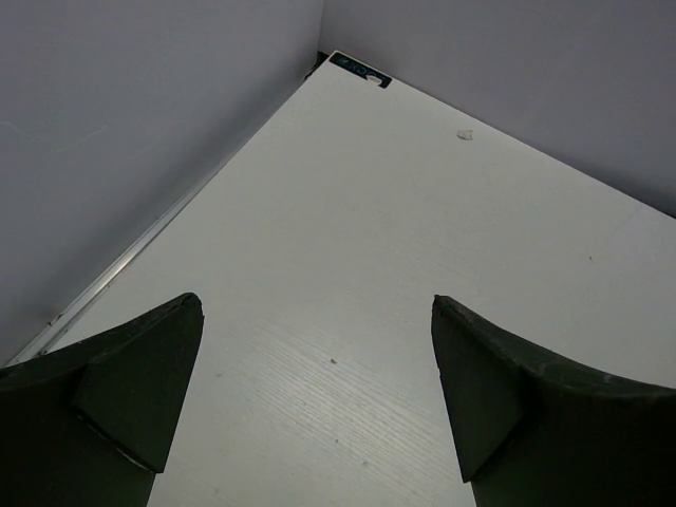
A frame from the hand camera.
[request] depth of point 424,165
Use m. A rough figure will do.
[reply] 0.62
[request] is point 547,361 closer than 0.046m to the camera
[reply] No.
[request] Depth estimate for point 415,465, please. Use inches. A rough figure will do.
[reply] 16
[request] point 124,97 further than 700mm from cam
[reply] No.
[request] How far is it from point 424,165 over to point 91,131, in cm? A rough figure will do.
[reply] 43
